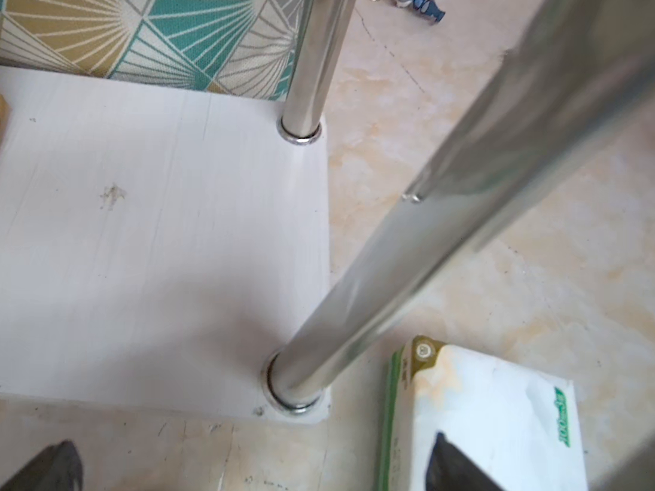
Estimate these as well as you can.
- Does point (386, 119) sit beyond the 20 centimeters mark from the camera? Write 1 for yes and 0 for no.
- 1
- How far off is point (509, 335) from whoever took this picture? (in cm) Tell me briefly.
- The depth of point (509, 335) is 32.0 centimeters.
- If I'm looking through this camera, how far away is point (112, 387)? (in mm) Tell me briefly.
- The distance from the camera to point (112, 387) is 173 millimeters.
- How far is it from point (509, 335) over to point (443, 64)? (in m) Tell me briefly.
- The actual distance between point (509, 335) and point (443, 64) is close to 0.274 meters.
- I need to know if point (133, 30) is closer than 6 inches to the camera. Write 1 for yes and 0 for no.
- 0
